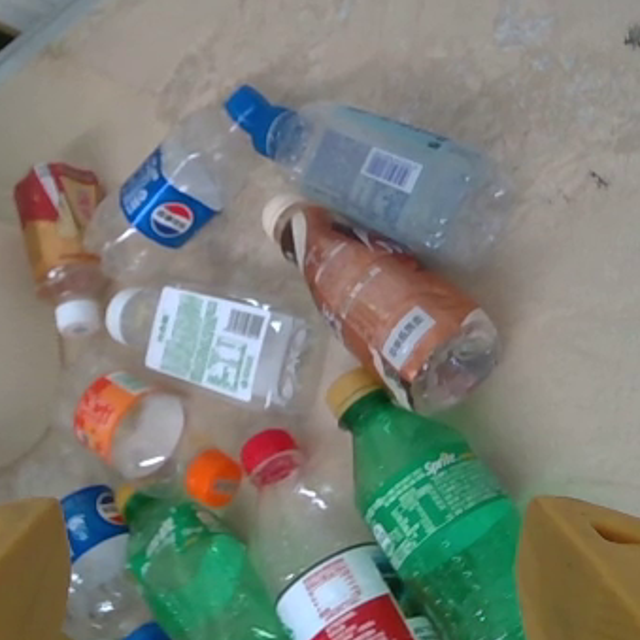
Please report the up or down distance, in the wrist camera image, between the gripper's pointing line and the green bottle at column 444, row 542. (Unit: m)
0.172 m down
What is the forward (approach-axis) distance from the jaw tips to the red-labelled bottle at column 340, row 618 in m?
approx. 0.152 m
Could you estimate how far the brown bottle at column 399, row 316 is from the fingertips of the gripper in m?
approx. 0.250 m
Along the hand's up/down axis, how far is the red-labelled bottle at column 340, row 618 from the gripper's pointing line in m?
0.213 m down
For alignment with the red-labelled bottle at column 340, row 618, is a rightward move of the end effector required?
yes
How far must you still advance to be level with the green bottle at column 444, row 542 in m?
approx. 0.157 m
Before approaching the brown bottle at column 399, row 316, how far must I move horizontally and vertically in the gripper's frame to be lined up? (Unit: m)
0.047 m right, then 0.101 m down
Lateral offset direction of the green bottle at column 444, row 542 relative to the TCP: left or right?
right
